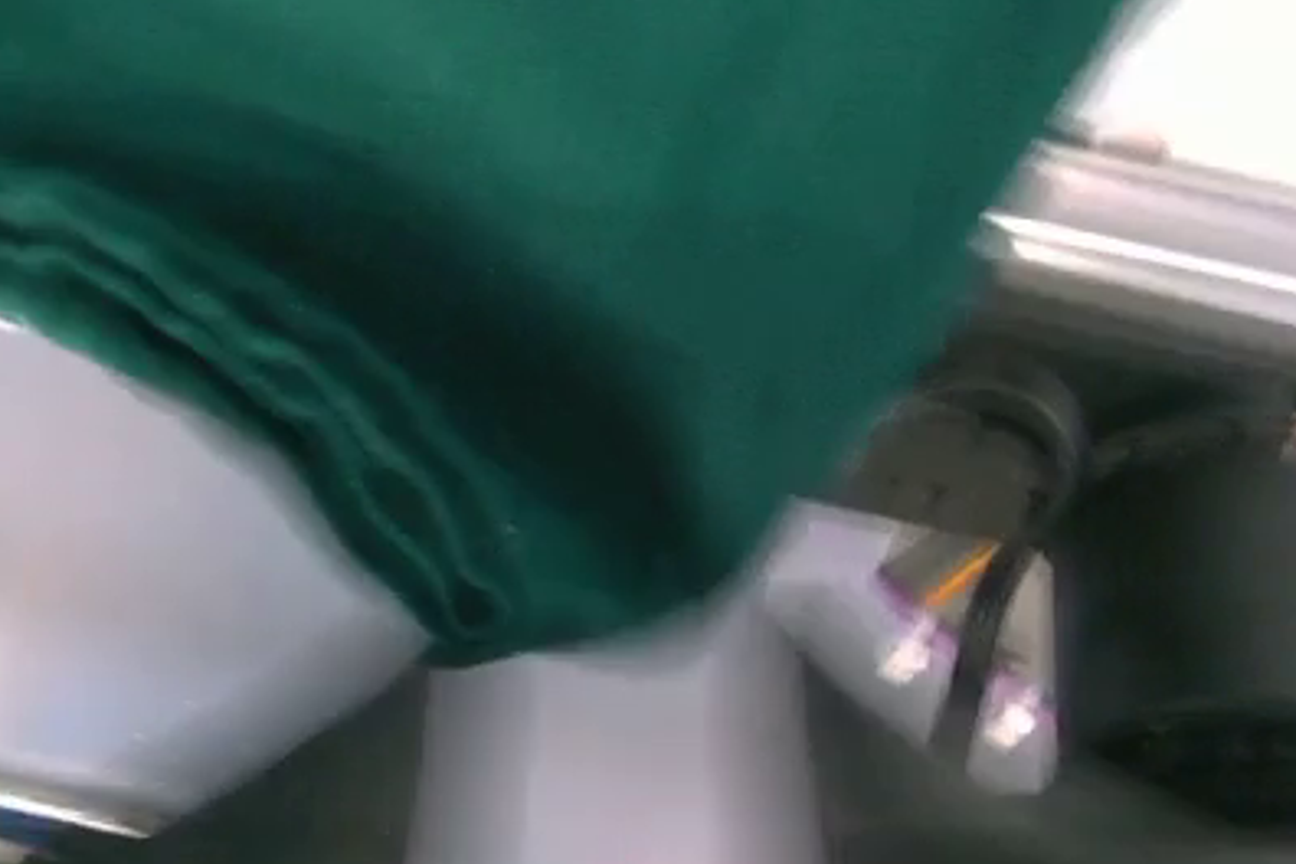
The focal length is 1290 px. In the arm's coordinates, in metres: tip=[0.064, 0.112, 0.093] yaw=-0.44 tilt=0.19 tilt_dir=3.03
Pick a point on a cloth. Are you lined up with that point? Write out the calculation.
Cloth: at (492, 57)
Spot straight below the gripper: (692, 214)
Error right in the picture ≈ -0.029 m
Error up in the picture ≈ 0.021 m
Picture right, in the arm's axes = (cos(yaw), sin(yaw)) = (cos(-0.44), sin(-0.44)) = (0.905, -0.426)
Picture up, in the arm's axes = (-sin(yaw), cos(yaw)) = (0.426, 0.905)
Move = error right · picture right + error up · picture up = -0.029 · (0.905, -0.426) + 0.021 · (0.426, 0.905) = (-0.017, 0.031) m
Goal = tip + move = (0.064, 0.112) + (-0.017, 0.031) = (0.047, 0.143) m
Distance to move = √((-0.017)² + 0.031²) = 0.035 m
Lined up (within 0.02 m)? 0.035 ≥ 0.02, so no
